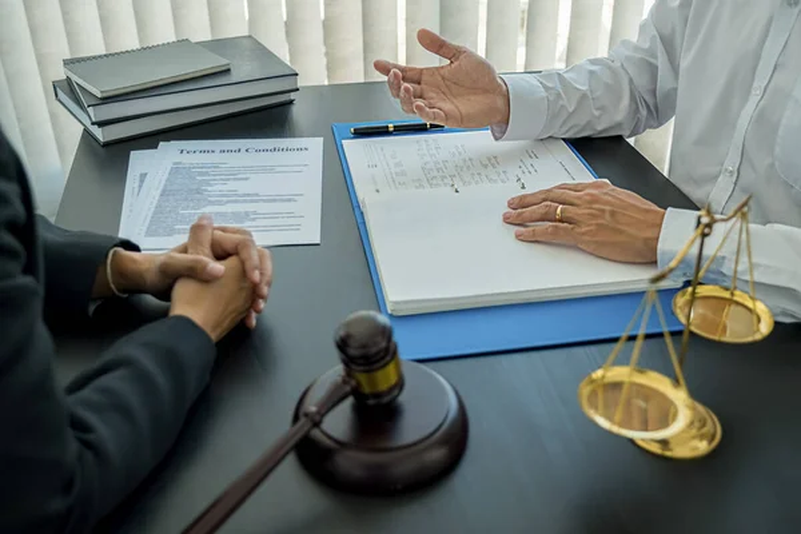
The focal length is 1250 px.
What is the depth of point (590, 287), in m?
1.254
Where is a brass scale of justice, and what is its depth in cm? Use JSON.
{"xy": [701, 317], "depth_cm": 112.4}
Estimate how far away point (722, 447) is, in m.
1.084
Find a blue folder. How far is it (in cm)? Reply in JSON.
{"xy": [501, 318], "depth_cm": 122.3}
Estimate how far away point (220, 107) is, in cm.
164.7
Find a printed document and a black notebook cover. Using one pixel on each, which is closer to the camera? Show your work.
Printed document: at (228, 191), depth ≈ 145.1 cm
Black notebook cover: at (240, 70), depth ≈ 167.4 cm
Compare the depths: 145.1 < 167.4
Closer to the camera: printed document
